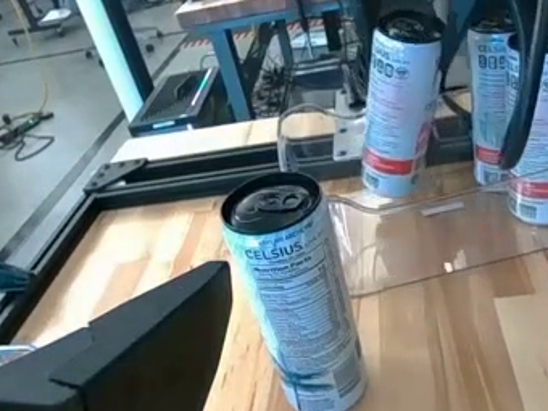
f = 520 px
- What's your best estimate of how long the soda can at (408, 33) is, in mm? Return JSON.
- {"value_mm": 157}
- Does the soda can at (408, 33) measure less than 30 mm from side to side? Return JSON.
- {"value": false}
- How far is the soda can at (408, 33) from me, looking through this camera, in mm? Return JSON.
- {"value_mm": 388}
